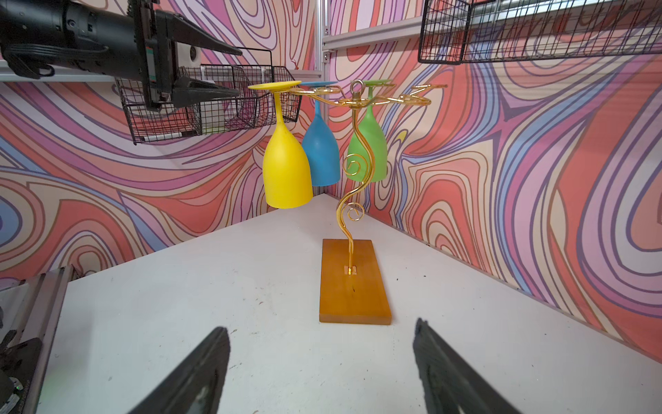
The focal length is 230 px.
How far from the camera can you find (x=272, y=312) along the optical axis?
0.414 metres

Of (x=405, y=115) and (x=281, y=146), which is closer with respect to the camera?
(x=281, y=146)

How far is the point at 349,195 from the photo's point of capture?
40.3 centimetres

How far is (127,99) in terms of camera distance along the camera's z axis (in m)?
0.487

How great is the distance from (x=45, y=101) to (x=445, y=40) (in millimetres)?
807

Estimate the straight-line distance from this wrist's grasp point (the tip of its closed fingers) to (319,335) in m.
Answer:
0.316

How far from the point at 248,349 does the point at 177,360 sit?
0.102m

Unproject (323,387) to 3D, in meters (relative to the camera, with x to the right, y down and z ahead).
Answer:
(0.009, 0.227, 0.310)

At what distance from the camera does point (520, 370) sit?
32.6cm

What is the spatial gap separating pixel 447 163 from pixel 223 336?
589 mm

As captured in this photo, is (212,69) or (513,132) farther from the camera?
(212,69)

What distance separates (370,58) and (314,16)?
8.88 inches

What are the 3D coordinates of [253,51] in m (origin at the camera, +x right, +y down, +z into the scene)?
(-0.173, -0.391, 0.624)

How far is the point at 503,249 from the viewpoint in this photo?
492mm

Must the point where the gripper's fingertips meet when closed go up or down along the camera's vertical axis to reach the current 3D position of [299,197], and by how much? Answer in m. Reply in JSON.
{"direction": "up", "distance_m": 0.064}

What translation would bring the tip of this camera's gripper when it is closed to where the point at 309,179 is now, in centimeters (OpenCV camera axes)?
(-1.2, -9.1, 28.5)

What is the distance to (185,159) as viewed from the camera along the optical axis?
61.4 centimetres

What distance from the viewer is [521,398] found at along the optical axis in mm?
298

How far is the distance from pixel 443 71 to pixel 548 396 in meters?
0.550

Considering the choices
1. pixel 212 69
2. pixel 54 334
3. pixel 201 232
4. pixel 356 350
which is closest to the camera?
pixel 356 350

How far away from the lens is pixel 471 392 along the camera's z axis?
6.0 centimetres

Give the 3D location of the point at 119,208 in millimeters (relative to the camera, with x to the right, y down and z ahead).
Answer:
(-476, 4, 555)

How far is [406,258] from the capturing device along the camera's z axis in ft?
1.776

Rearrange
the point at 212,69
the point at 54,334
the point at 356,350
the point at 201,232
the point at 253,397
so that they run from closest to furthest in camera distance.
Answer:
the point at 253,397
the point at 356,350
the point at 54,334
the point at 212,69
the point at 201,232

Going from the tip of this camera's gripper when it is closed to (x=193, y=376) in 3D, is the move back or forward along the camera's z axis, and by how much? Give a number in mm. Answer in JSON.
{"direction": "back", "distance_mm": 26}

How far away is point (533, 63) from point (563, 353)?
440 millimetres

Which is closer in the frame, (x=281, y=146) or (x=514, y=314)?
(x=281, y=146)
